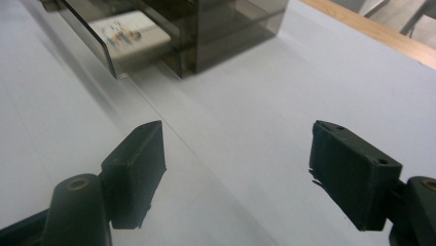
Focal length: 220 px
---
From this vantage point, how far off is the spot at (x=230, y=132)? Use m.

0.190 m

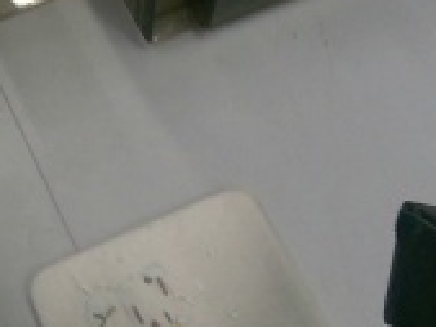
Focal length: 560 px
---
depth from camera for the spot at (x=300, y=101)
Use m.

0.155 m

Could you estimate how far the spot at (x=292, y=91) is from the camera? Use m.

0.156 m

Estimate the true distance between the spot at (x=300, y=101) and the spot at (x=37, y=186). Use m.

0.072 m

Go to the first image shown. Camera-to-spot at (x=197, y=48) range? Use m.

0.202 m

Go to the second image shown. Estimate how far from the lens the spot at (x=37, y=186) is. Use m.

0.134 m

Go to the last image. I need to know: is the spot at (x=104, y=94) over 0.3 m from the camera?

no

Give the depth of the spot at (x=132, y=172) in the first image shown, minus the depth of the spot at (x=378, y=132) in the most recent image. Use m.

-0.088 m

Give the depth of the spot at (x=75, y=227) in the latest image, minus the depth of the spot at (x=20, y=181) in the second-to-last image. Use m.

-0.022 m

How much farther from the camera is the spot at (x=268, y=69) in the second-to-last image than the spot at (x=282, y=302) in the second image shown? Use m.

0.112 m

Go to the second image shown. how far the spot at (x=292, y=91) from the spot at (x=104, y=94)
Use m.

0.050 m

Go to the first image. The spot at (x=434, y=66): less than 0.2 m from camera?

no

